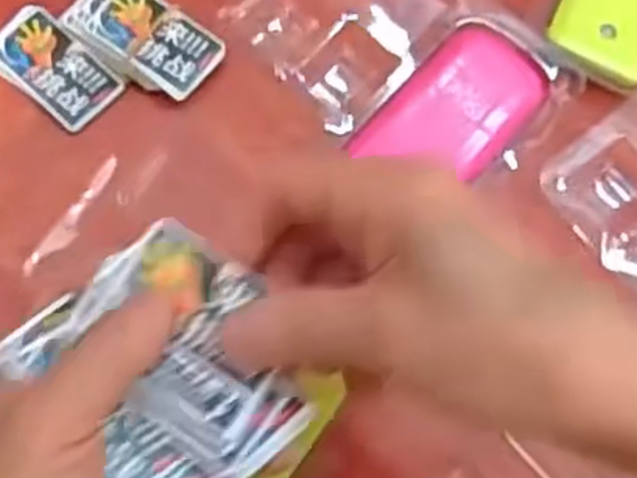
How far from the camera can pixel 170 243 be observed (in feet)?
0.905

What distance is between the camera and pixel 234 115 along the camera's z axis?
392 mm

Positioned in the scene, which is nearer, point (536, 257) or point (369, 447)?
point (536, 257)

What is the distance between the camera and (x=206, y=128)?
0.389 m

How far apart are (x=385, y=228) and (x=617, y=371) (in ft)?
0.206

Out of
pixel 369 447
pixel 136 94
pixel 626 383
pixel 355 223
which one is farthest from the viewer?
pixel 136 94

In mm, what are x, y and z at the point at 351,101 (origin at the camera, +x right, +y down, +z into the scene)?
(13, -56, 393)

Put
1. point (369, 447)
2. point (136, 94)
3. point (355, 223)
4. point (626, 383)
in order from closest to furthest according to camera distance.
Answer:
point (626, 383)
point (355, 223)
point (369, 447)
point (136, 94)

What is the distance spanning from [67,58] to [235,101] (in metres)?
0.072

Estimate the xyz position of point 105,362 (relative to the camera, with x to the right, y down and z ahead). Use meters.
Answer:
(-0.057, 0.033, 0.252)

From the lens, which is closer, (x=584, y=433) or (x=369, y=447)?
(x=584, y=433)

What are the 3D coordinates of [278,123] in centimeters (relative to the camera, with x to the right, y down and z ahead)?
(-1.7, -4.7, 39.2)

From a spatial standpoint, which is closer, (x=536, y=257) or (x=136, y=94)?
(x=536, y=257)

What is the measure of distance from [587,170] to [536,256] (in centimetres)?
17.3

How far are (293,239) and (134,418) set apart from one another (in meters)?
0.069

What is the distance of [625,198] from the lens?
1.298 feet

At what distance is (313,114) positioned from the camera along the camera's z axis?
1.290 feet

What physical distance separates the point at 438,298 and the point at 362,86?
173mm

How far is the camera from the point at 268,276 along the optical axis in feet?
0.926

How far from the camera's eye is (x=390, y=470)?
35.0 centimetres

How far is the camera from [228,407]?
26.9cm

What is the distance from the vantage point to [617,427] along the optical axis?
23.1 centimetres

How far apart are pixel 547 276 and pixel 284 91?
18.6 centimetres
